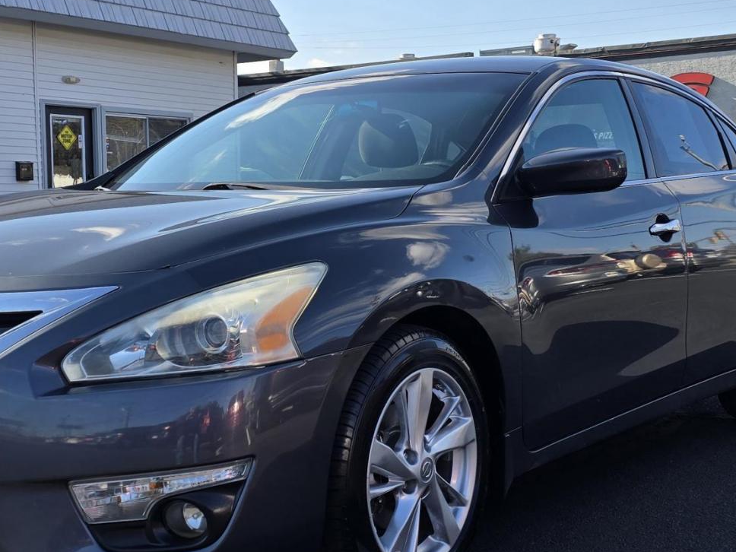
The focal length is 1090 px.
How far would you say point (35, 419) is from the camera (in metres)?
2.39

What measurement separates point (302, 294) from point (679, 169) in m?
2.42

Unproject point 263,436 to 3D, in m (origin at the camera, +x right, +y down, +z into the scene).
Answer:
(-0.24, 0.38, 2.55)

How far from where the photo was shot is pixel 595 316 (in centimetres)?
372

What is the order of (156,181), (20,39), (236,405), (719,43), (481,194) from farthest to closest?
(719,43) > (20,39) > (156,181) > (481,194) > (236,405)

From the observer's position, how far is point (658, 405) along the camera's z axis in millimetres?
4245

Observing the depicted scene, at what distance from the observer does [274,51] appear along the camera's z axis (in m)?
18.0

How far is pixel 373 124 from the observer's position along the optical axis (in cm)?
394

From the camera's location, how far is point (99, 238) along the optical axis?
2.83 meters

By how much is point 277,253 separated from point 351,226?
11.9 inches

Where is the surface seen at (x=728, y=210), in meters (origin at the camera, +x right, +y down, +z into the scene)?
(1.50, -0.27, 4.72)

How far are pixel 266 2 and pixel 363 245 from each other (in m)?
16.0

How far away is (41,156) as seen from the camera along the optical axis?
15.3m

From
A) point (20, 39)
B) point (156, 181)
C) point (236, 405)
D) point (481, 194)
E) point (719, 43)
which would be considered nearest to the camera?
point (236, 405)

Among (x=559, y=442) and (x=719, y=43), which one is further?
(x=719, y=43)

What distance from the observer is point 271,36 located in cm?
1782

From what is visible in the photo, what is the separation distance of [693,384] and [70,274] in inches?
110

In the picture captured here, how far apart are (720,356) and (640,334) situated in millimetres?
831

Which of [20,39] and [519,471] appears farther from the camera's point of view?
[20,39]

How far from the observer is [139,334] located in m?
2.49

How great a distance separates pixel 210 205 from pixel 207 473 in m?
0.97

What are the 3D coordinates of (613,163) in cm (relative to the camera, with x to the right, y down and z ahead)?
(77, -36, 351)
